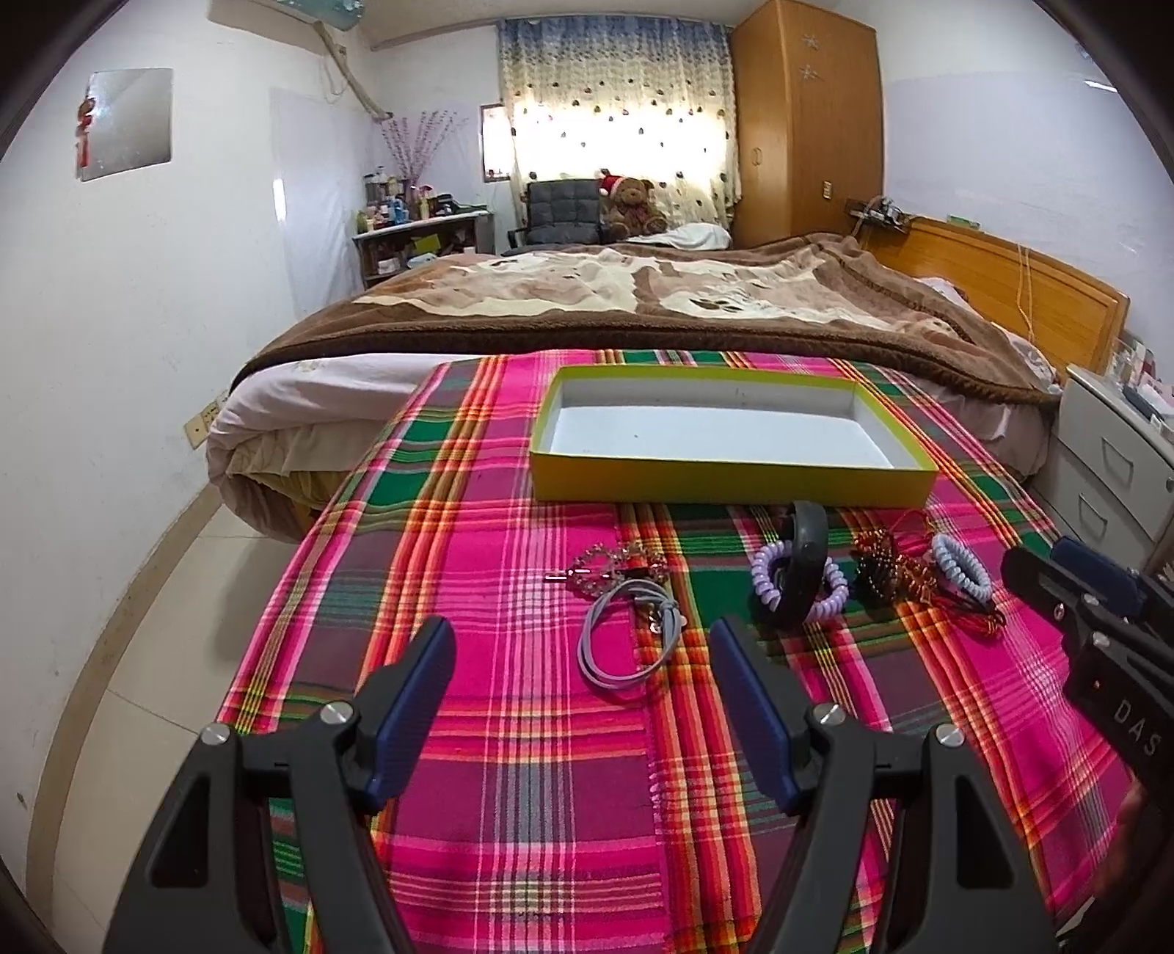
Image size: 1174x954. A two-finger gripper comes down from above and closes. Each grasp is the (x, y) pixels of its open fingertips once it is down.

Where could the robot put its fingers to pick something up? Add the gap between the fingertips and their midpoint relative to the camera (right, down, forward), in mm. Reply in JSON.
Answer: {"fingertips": [[569, 556], [693, 669]], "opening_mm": 88, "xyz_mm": [20, 47, 203]}

